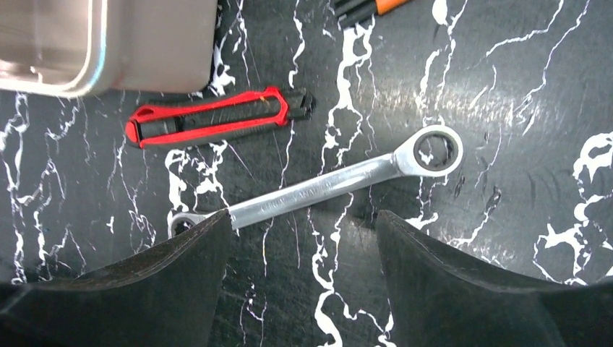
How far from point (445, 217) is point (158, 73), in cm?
19.9 cm.
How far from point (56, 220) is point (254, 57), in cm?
26.7 cm.
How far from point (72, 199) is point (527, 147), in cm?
38.2 cm.
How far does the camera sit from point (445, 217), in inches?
8.1 in.
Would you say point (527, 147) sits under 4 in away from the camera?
No.
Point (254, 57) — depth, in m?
0.231 m.
